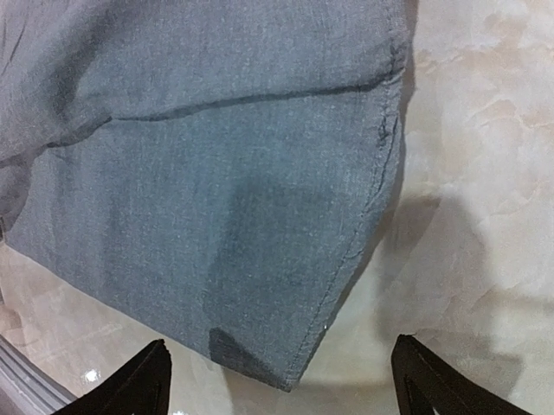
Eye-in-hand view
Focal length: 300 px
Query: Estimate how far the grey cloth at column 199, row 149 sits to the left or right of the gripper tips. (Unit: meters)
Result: It's 0.034 meters left.
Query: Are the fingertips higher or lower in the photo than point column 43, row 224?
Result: The fingertips are lower in the photo.
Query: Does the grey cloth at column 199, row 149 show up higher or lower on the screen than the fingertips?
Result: In the picture, the grey cloth at column 199, row 149 appears higher than the fingertips.
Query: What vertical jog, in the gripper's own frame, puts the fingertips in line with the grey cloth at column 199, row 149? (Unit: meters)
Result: It's 0.059 meters up in the gripper's frame.
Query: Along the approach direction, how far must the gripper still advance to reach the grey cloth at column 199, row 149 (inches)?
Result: Looks like 2.2 inches.
